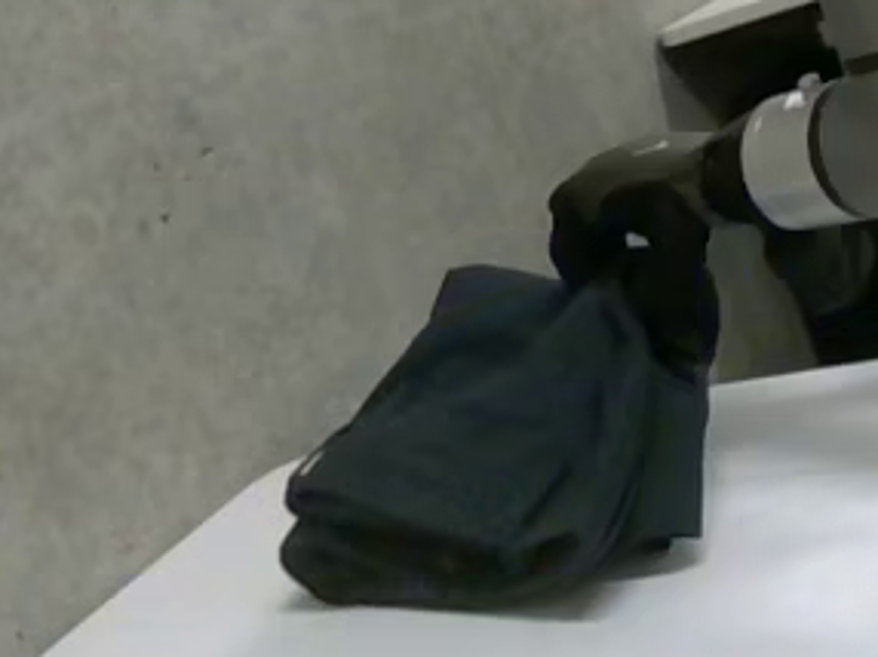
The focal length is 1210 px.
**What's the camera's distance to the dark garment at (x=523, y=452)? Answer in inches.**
23.3

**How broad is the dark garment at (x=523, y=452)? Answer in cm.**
18.8

